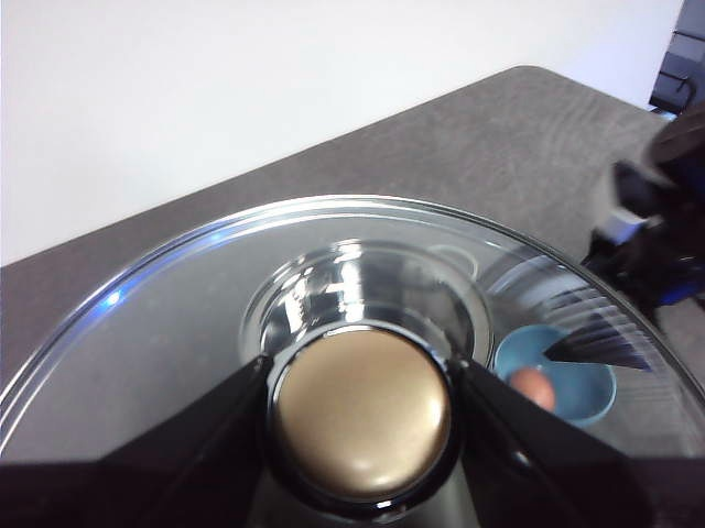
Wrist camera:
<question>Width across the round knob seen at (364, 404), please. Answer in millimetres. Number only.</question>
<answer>35</answer>
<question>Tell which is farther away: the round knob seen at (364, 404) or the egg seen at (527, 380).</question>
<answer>egg</answer>
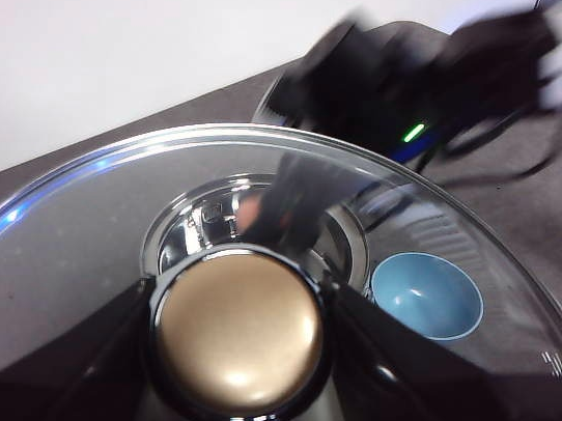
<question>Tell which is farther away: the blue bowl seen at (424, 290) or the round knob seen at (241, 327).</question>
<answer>blue bowl</answer>
